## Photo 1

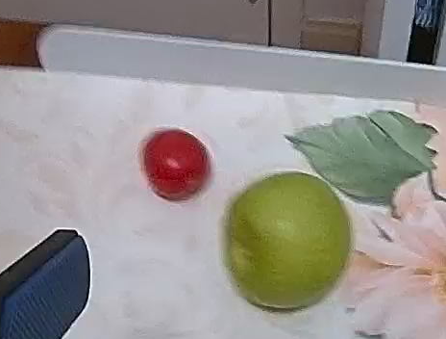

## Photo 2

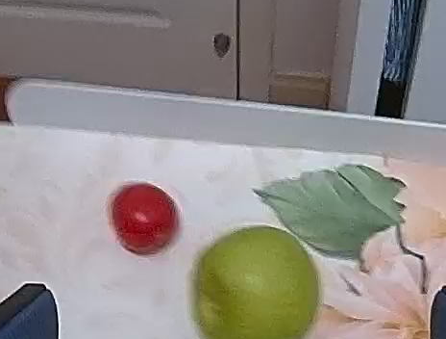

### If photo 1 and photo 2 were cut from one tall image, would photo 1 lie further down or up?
Down.

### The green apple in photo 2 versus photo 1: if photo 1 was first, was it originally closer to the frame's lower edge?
No.

